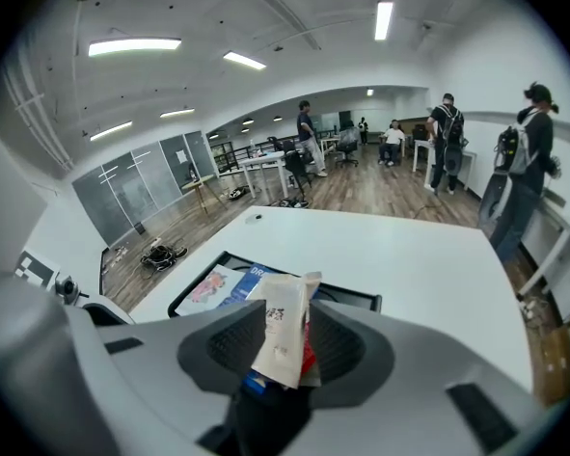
Estimate depth: the spot at x=268, y=220.
a) 18.7 in
b) 12.9 in
Answer: a)
How far is the spot at x=230, y=254 from where the picture was taken?
a) 9.6 in
b) 17.2 in
Answer: a)
what depth is the spot at x=342, y=145 at
a) 181.4 in
b) 128.5 in
c) 256.3 in
d) 362.0 in
Answer: b)
Estimate depth: the spot at x=406, y=241.
a) 4.2 in
b) 10.5 in
c) 6.6 in
d) 2.6 in
Answer: b)
the depth at the spot at x=159, y=274?
a) 59.1 in
b) 101.0 in
Answer: a)
